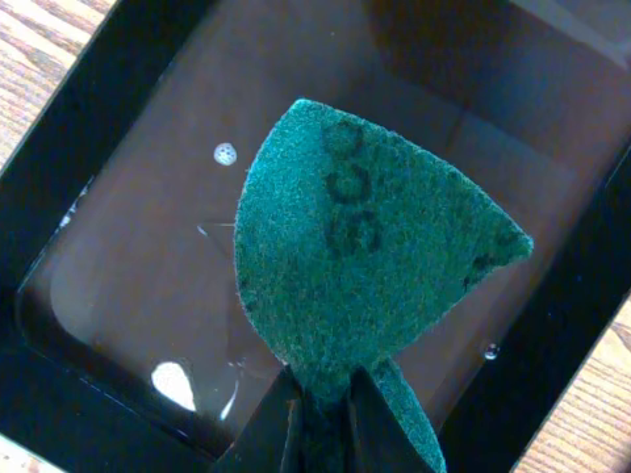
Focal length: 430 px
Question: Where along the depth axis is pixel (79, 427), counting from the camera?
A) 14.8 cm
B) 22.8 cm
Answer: A

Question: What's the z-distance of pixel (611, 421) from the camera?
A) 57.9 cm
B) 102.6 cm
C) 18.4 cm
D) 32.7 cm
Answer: C

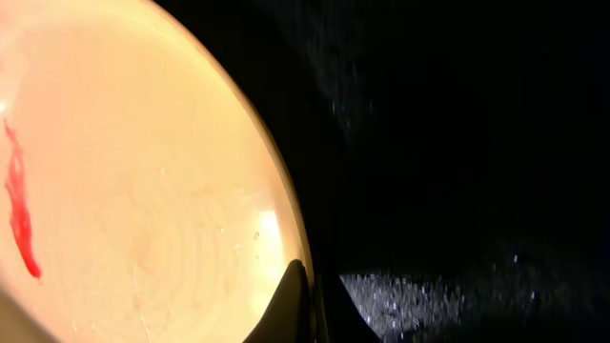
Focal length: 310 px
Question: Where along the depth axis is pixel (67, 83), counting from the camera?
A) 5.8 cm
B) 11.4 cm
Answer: B

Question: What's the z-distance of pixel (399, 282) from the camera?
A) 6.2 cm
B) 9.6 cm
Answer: B

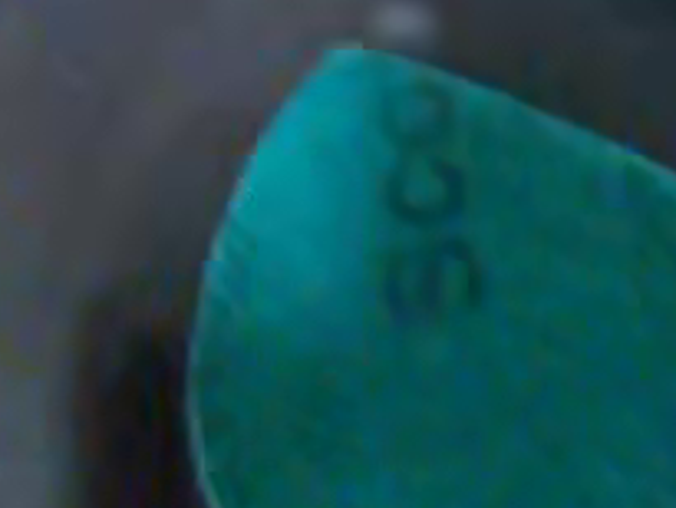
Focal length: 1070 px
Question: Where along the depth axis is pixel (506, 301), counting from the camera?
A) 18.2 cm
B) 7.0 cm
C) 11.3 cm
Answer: C

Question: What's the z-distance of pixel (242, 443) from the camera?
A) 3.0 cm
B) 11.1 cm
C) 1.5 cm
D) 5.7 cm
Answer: B

